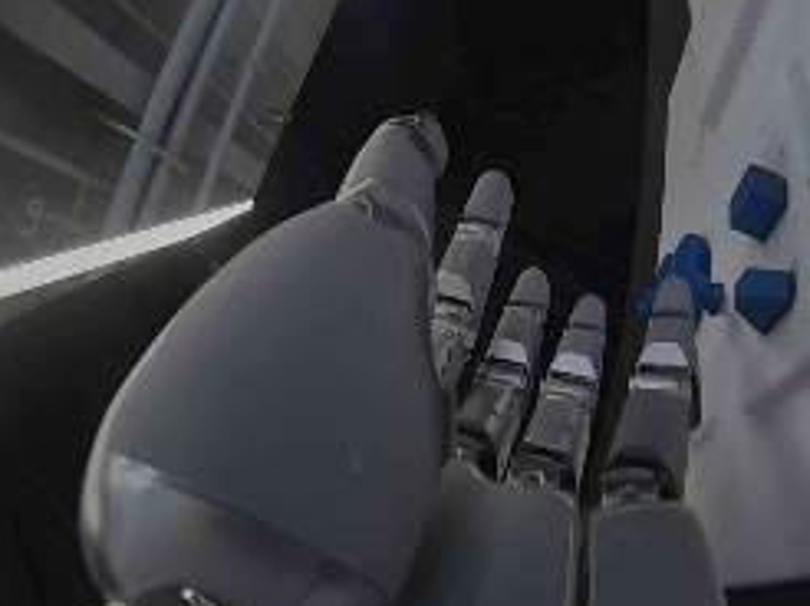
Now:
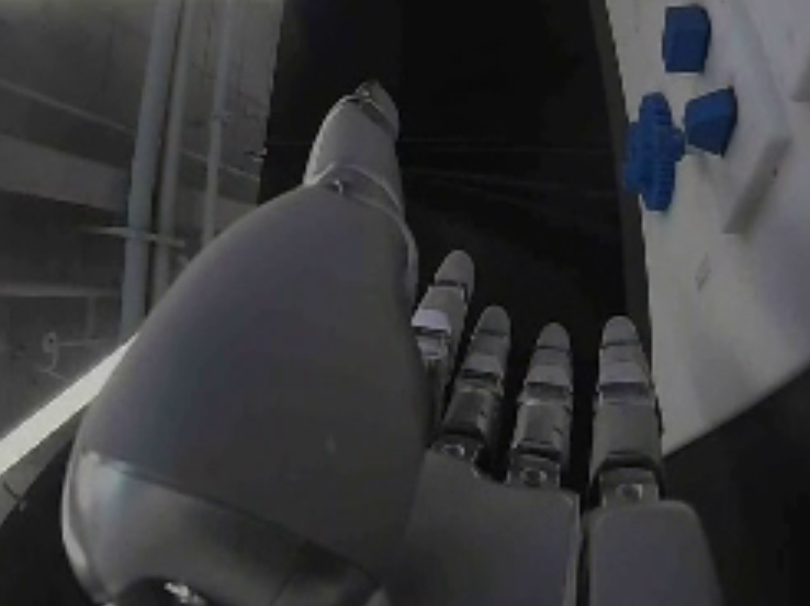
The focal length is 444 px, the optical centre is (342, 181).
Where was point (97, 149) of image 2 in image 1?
[129, 45]
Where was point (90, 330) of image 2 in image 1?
[75, 214]
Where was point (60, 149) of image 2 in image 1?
[95, 31]
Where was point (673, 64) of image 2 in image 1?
[738, 221]
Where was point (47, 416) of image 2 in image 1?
[13, 278]
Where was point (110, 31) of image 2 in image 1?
out of view
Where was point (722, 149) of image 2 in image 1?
[765, 329]
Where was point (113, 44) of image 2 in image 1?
out of view
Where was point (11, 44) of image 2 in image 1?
out of view
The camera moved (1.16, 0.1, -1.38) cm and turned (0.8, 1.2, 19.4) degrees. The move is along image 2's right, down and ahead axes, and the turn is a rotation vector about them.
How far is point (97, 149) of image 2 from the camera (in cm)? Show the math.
In image 1: (129, 45)
Lens distortion: too large to triangulate
Depth: about 232.3 cm
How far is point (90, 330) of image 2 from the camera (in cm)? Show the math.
In image 1: (75, 214)
Lens distortion: too large to triangulate
Depth: about 235.1 cm
